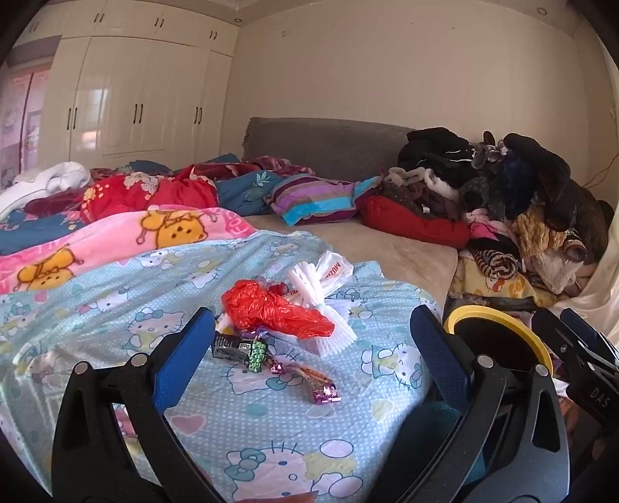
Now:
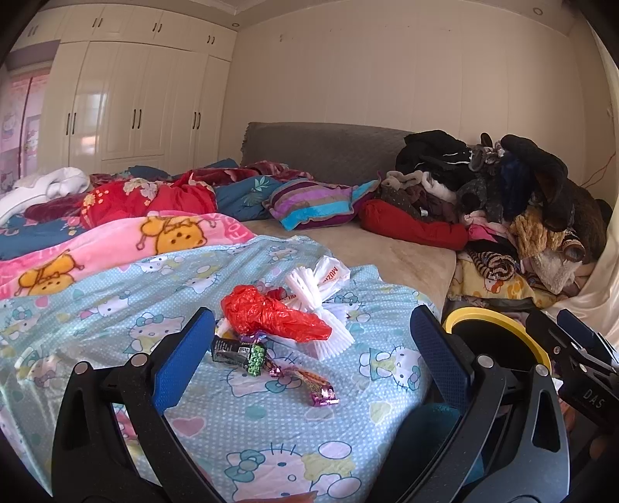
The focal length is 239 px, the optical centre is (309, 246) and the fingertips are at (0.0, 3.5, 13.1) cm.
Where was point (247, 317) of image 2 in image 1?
[248, 312]
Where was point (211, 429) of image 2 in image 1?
[211, 427]
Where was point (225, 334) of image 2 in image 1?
[226, 330]
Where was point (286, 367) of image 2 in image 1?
[288, 364]
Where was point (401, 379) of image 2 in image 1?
[403, 377]
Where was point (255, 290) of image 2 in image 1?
[257, 285]
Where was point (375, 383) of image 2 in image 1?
[378, 381]
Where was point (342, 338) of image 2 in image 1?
[344, 335]
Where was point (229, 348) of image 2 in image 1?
[230, 344]
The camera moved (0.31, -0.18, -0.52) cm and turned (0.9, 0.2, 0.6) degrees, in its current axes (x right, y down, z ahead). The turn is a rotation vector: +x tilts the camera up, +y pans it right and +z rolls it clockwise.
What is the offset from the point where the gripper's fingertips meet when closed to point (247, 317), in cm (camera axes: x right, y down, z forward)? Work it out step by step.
Match in image 1: (248, 312)
Lens distortion: small
Corrected for the turn = (248, 312) rotated by (-0.9, -0.2, -0.6) degrees = (248, 317)
Parallax in x = 248 - 247 = 1 px, too small to triangulate
Estimated depth ~ 28.2 cm
Right of the camera ~ -7.7 cm
Down from the camera ~ 8.8 cm
From the fingertips = (right, down, depth) - fingertips = (-7.7, 8.8, 28.2) - (0.0, 3.5, 13.1) = (-7.7, 5.3, 15.1) cm
Between the fingers? no
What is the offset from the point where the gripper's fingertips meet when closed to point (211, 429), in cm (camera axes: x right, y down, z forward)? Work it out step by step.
Match in image 1: (211, 427)
Lens distortion: too large to triangulate
Estimated depth ~ 18.4 cm
Right of the camera ~ -10.5 cm
Down from the camera ~ 19.7 cm
From the fingertips = (right, down, depth) - fingertips = (-10.5, 19.7, 18.4) - (0.0, 3.5, 13.1) = (-10.5, 16.2, 5.3) cm
Between the fingers? no
